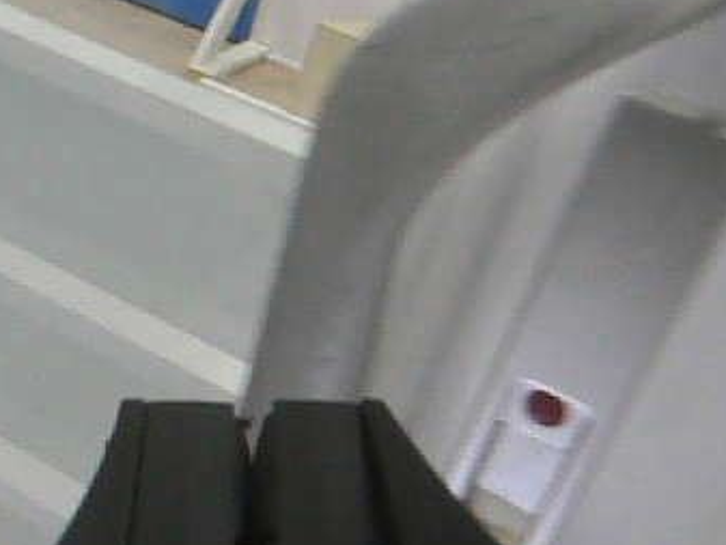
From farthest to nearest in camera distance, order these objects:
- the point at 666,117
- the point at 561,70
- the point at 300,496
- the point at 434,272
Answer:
the point at 434,272 → the point at 666,117 → the point at 561,70 → the point at 300,496

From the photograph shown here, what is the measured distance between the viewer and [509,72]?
165 millimetres

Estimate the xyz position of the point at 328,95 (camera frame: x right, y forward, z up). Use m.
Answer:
(-0.006, 0.185, 0.031)

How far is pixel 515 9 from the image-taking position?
0.16m

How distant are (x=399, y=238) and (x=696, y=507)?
0.309 ft

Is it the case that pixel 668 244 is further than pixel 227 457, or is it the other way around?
pixel 668 244

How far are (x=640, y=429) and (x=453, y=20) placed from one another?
0.10m

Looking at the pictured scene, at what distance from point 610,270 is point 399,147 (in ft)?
0.21

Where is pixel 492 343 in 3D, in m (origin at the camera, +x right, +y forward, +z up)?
(0.028, 0.236, -0.015)

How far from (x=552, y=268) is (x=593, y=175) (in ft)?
0.07

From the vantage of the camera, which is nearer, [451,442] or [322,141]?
[322,141]

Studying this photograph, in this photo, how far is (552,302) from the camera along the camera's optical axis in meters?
0.23

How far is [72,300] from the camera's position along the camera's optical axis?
29.7 cm

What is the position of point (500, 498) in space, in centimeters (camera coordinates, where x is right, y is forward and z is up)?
(3.1, 25.2, -5.2)

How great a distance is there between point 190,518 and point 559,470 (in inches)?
6.34

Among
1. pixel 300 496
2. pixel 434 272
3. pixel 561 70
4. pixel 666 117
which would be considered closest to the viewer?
pixel 300 496

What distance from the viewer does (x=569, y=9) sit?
0.16 metres

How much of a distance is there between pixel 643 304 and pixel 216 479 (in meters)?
0.14

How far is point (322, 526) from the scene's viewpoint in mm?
97

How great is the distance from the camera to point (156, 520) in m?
0.09

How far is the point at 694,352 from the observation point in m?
0.22

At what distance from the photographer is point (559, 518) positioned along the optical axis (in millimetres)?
247
